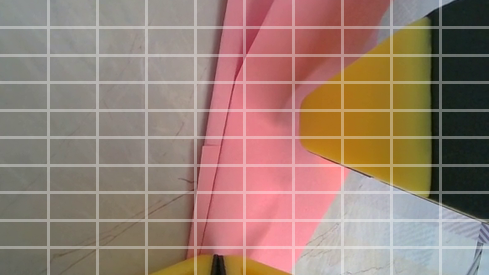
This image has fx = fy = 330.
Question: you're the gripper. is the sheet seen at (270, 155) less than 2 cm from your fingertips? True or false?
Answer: False

